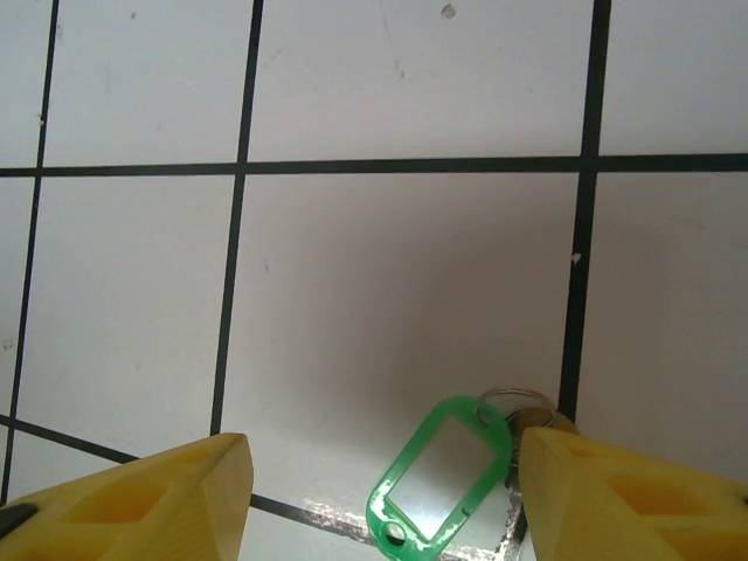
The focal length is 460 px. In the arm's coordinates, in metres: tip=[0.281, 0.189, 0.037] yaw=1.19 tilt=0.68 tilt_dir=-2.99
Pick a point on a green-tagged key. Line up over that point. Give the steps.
Green-tagged key: pixel (445, 485)
Spot straight below the gripper: (422, 430)
Offset right in the image ≈ 0.006 m
Offset up in the image ≈ -0.014 m
Image right, in the arm's axes = (cos(yaw), sin(yaw)) = (cos(1.19), sin(1.19)) = (0.372, 0.928)
Image up, in the arm's axes = (-sin(yaw), cos(yaw)) = (-0.928, 0.372)
Move = offset right × image right + offset up × image up = 0.006 × (0.372, 0.928) + (-0.014) × (-0.928, 0.372) = (0.015, 0.000) m
Goal = tip + move = (0.281, 0.189) + (0.015, 0.000) = (0.296, 0.189) m
Length of the move = √(0.015² + 0.000²) = 0.015 m
Already lined up (within 0.02 m)? 0.015 < 0.02, so yes
